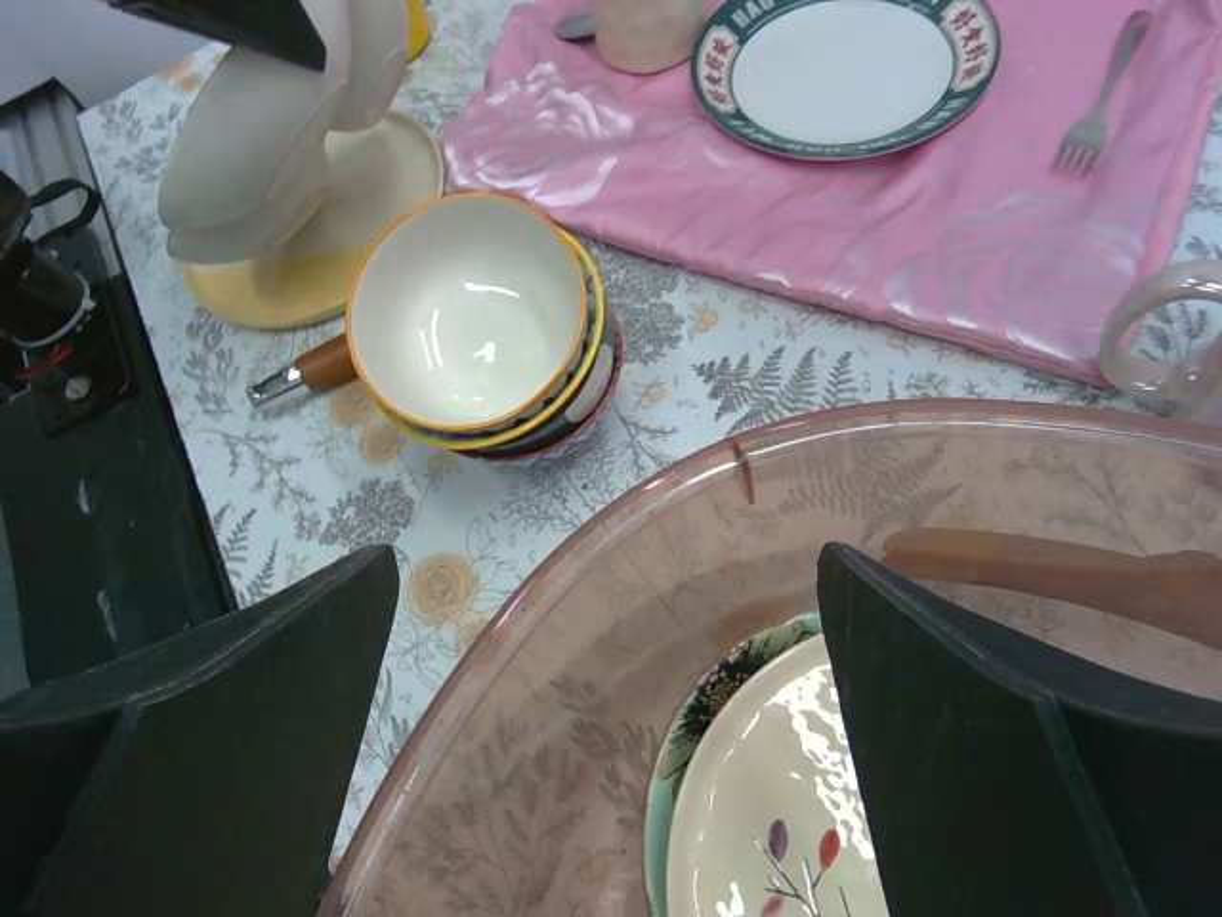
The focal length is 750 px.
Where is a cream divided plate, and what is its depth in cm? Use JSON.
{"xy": [384, 170], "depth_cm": 56.0}
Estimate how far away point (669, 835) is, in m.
0.306
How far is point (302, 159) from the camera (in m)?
0.412
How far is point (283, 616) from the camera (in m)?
0.103
